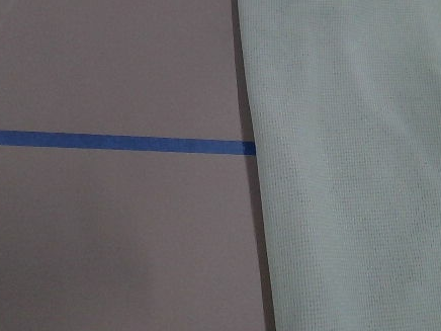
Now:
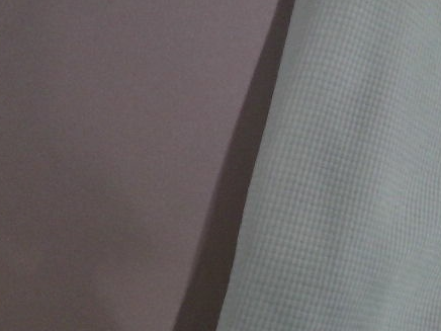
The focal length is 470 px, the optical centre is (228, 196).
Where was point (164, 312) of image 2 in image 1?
out of view
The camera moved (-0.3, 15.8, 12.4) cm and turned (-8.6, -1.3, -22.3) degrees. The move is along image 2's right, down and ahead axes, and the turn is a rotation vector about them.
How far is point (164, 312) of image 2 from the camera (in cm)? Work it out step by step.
In image 1: out of view, so can't triangulate
Estimated depth: about 16.4 cm
